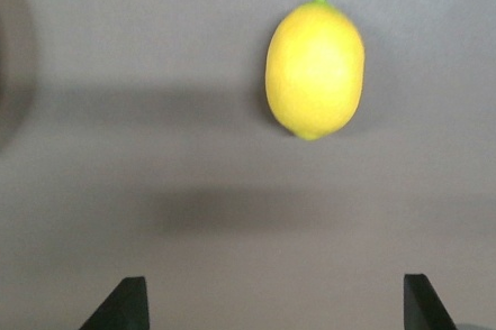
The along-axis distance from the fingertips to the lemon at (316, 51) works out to 3.9 inches.
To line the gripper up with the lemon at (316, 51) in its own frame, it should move 0.7 inches to the right and 3.6 inches up.
